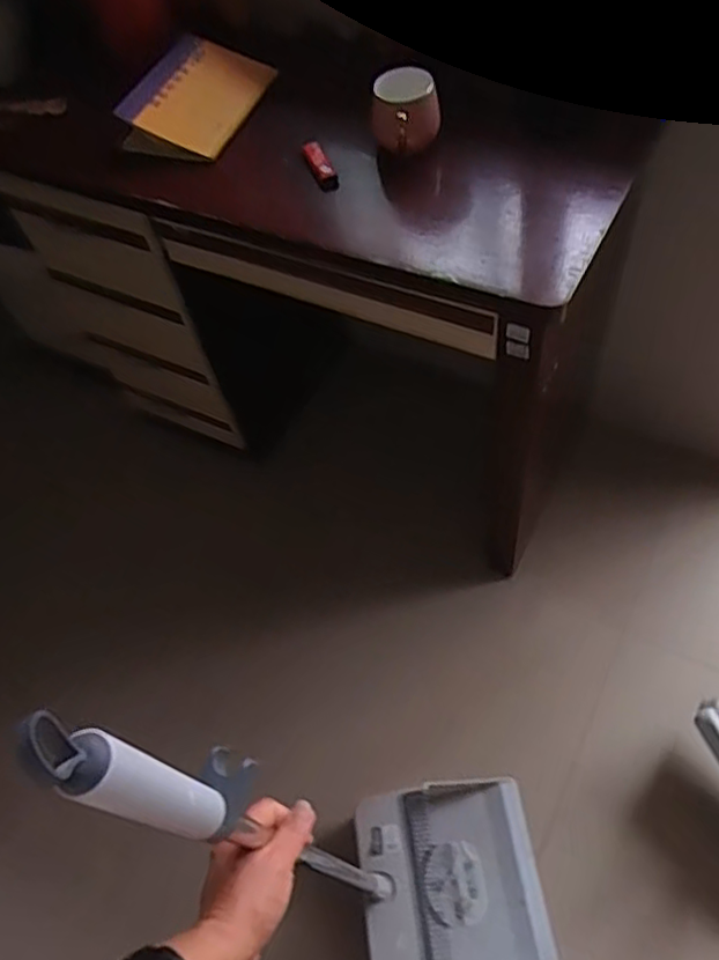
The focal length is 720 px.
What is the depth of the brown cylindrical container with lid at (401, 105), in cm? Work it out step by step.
Edge pixels: (407, 65), (407, 155)
Physical size ~ 10.6 cm
Apparent size = 155 - 65 = 90 px
Depth = focal length * physical size / apparent size = 720 * 10.6 / 90 = 84.8 cm
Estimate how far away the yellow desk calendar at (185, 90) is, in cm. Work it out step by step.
Edge pixels: (219, 45), (137, 153)
Physical size ~ 18.7 cm
Apparent size = sqrt((219 - 137)**2 + (153 - 45)**2) = 136 px
Depth = focal length * physical size / apparent size = 720 * 18.7 / 136 = 99.0 cm
